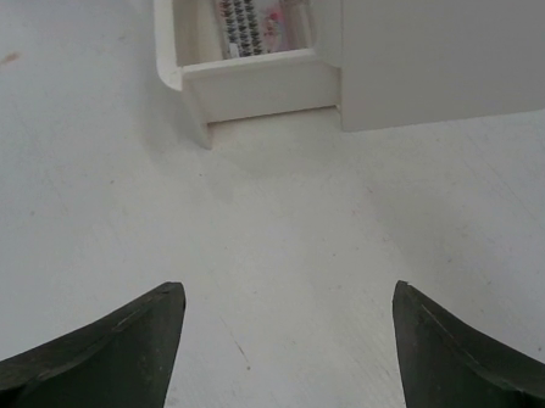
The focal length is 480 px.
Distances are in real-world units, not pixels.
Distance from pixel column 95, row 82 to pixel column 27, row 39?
They're about 0.090 meters apart.
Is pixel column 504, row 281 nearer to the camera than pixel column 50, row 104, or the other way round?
That would be pixel column 504, row 281.
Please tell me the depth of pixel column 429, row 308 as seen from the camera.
Around 0.115 meters.
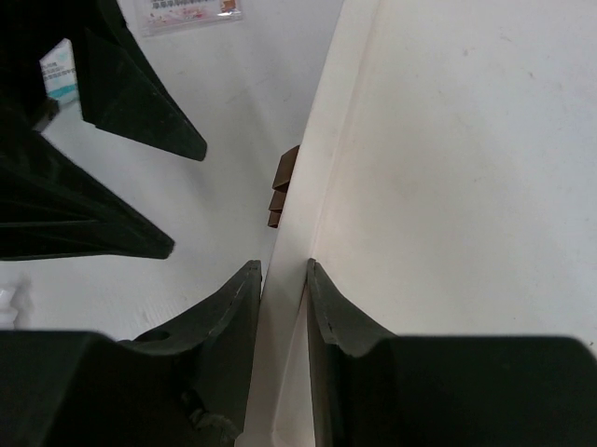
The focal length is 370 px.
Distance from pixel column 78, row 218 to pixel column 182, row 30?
They're about 0.340 meters apart.
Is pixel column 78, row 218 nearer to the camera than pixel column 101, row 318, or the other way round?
That would be pixel column 78, row 218.
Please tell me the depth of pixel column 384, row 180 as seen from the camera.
Around 0.190 meters.
